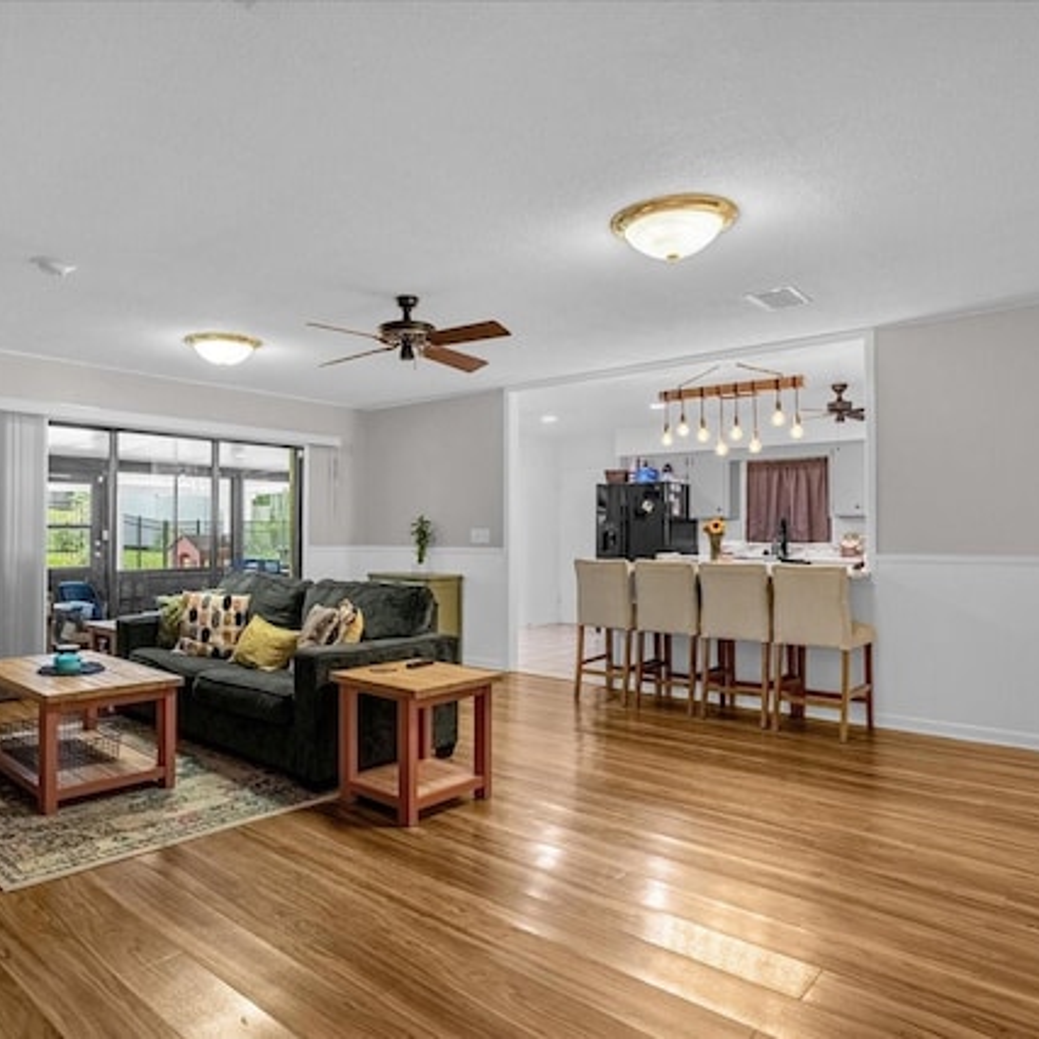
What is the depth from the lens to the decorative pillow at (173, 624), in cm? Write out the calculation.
Edge pixels: (178, 593), (165, 648)
Actual size across the view ≈ 36.3 cm
Size in the image = √((178 - 165)² + (648 - 593)²) = 57 px
Focal length ≈ 800 px
Distance = focal length · actual size / size in the image = 800 · 36.3 / 57 = 509.5 cm
